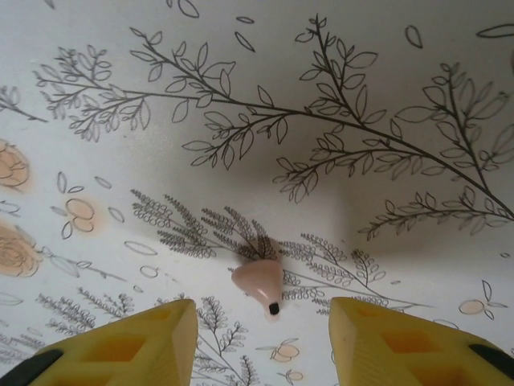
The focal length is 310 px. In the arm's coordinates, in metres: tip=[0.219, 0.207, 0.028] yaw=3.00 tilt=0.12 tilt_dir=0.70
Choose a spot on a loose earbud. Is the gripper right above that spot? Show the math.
Loose earbud: pixel (259, 281)
Spot straight below the gripper: (265, 288)
Gap right in the image ≈ -0.002 m
Gap up in the image ≈ 0.001 m
Image right, in the arm's axes = (cos(yaw), sin(yaw)) = (cos(3.00), sin(3.00)) = (-0.990, 0.141)
Image up, in the arm's axes = (-sin(yaw), cos(yaw)) = (-0.141, -0.990)
Move = gap right * image right + gap up * image up = -0.002 * (-0.990, 0.141) + 0.001 * (-0.141, -0.990) = (0.002, -0.001) m
Goal = tip + move = (0.219, 0.207) + (0.002, -0.001) = (0.221, 0.206) m
Distance to move = sqrt(0.002^2 + (-0.001)^2) = 0.002 m
Lined up (within 0.02 m)? 0.002 < 0.02, so yes
